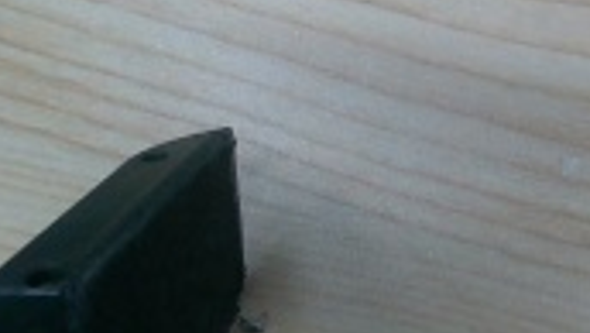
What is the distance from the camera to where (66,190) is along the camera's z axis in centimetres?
12.0

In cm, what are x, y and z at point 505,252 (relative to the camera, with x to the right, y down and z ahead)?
(2.9, 1.2, 10.0)

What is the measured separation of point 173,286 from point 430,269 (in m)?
0.038

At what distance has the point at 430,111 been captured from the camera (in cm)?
11.2

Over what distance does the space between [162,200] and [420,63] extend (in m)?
0.055

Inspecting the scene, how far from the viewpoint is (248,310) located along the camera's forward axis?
4.15 inches

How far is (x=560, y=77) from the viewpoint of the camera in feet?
0.361

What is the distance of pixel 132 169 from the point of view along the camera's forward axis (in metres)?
0.083

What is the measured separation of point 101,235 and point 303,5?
67mm

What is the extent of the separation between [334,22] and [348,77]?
0.037 feet

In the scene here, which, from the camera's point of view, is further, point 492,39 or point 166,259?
point 492,39

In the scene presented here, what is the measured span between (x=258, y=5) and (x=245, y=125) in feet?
0.075

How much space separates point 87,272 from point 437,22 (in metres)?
0.074

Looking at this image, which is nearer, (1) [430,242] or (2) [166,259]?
(2) [166,259]

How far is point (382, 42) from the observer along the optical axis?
0.120 metres

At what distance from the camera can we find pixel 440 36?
118 mm

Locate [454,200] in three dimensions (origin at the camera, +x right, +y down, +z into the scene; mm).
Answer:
(23, 5, 105)

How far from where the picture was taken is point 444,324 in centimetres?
9.8

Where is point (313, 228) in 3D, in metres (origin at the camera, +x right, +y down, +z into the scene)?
(0.003, 0.009, 0.109)

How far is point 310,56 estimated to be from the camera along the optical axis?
0.398 feet
